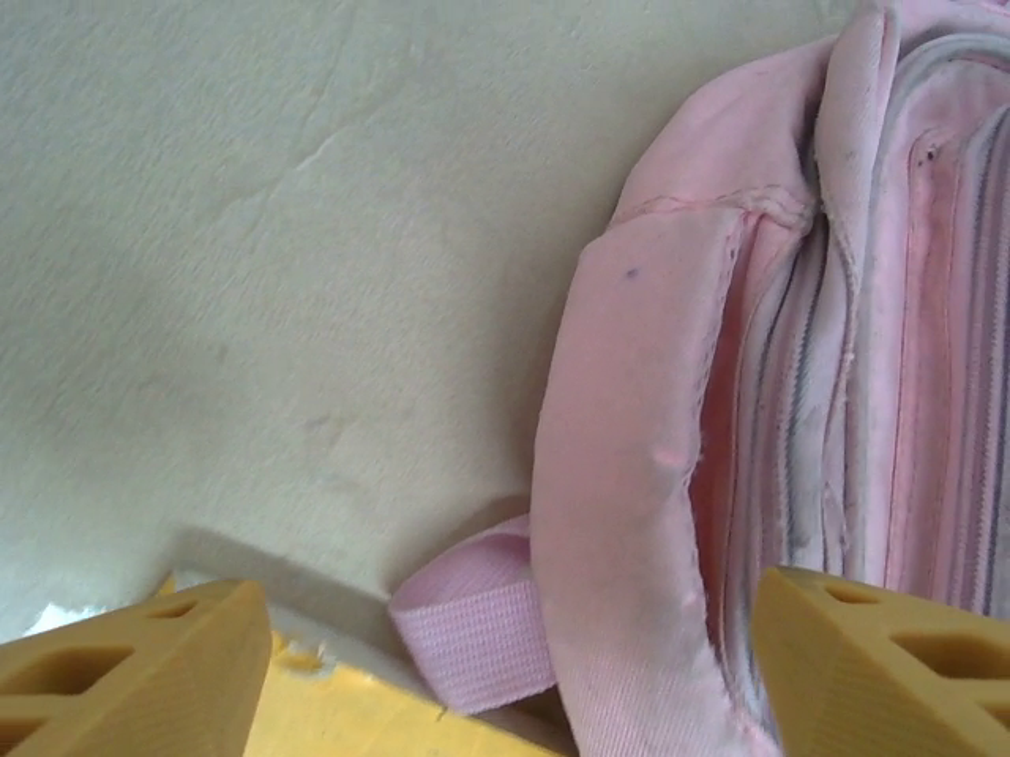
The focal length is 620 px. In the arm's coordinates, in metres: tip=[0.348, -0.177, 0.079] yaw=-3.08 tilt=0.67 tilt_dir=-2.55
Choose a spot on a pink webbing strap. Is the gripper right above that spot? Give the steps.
Pink webbing strap: pixel (467, 622)
Spot straight below the gripper: (356, 491)
Offset right in the picture ≈ 0.020 m
Offset up in the picture ≈ -0.030 m
Picture right, in the arm's axes = (cos(yaw), sin(yaw)) = (cos(-3.08), sin(-3.08)) = (-0.998, -0.062)
Picture up, in the arm's axes = (-sin(yaw), cos(yaw)) = (0.062, -0.998)
Move = offset right · picture right + offset up · picture up = 0.020 · (-0.998, -0.062) + (-0.030) · (0.062, -0.998) = (-0.022, 0.029) m
New position = tip + move = (0.348, -0.177) + (-0.022, 0.029) = (0.326, -0.148) m
Length of the move = √((-0.022)² + 0.029²) = 0.036 m
Lined up (within 0.02 m)? 0.036 ≥ 0.02, so no
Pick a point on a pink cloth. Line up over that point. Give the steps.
Pink cloth: pixel (665, 477)
Spot straight below the gripper: (356, 491)
Offset right in the picture ≈ 0.040 m
Offset up in the picture ≈ 0.012 m
Picture right, in the arm's axes = (cos(yaw), sin(yaw)) = (cos(-3.08), sin(-3.08)) = (-0.998, -0.062)
Picture up, in the arm's axes = (-sin(yaw), cos(yaw)) = (0.062, -0.998)
Move = offset right · picture right + offset up · picture up = 0.040 · (-0.998, -0.062) + 0.012 · (0.062, -0.998) = (-0.039, -0.014) m
New position = tip + move = (0.348, -0.177) + (-0.039, -0.014) = (0.309, -0.191) m
Length of the move = √((-0.039)² + (-0.014)²) = 0.041 m
Lined up before moving (within 0.02 m)? 0.041 ≥ 0.02, so no
